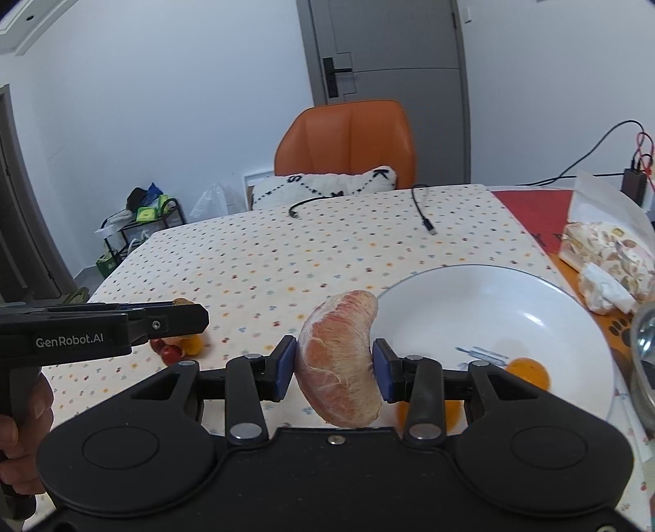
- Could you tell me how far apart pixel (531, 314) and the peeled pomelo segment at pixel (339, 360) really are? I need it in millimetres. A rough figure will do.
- Around 208 mm.
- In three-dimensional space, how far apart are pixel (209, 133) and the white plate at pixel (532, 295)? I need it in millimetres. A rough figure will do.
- Around 1861 mm.
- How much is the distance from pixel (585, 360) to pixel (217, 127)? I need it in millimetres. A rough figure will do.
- Around 1909 mm.
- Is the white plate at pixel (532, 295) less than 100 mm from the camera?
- No.
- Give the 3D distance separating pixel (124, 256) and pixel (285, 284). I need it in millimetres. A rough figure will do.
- Around 2133 mm.
